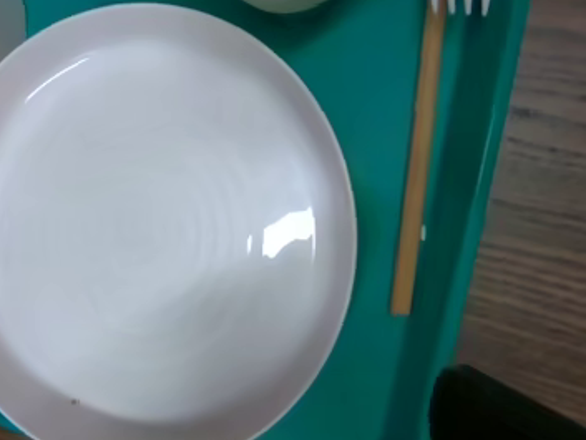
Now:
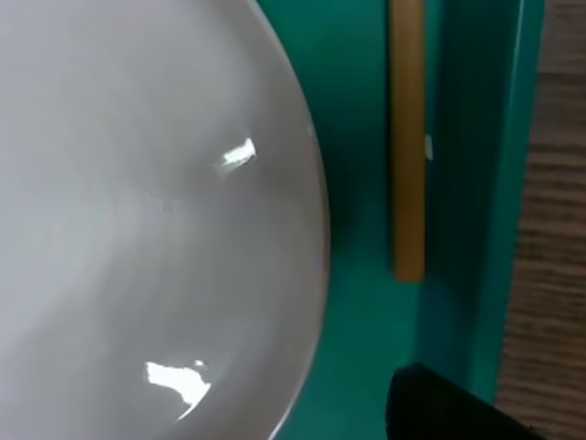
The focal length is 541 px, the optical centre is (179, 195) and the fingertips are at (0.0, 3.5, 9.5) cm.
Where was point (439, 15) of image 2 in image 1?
[439, 154]
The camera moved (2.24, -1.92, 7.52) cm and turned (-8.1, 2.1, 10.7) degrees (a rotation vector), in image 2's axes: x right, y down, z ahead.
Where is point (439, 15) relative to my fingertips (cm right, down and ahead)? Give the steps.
Same point in image 1: (439, 154)
Lens distortion: small
Without the rotation = (439, 154) rotated by (8.1, -2.1, -10.7) degrees = (402, 31)
Parallax in x = 402 - 439 = -37 px
Pixels from centre = 402 - 179 = 223 px
Depth = (focal length × move right - pixels from centre × move ahead) / parallax = (541 × 2.24 - 223 × 7.52) / (-37) = (1211.84 - 1676.96) / (-37) = -465.12 / (-37) = 12.6 cm
Right of the camera = (x - centre x) × depth / focal length = (439 - 179) × 12.6 / 541 = 6.1 cm
Down from the camera = (y - centre y) × depth / focal length = (15 - 195) × 12.6 / 541 = -4.2 cm
From the fingertips = (right, down, depth) - fingertips = (6.1, -4.2, 12.6) - (0.0, 3.5, 9.5) = (6.1, -7.7, 3.1) cm
Is that point where the fingertips would close? no
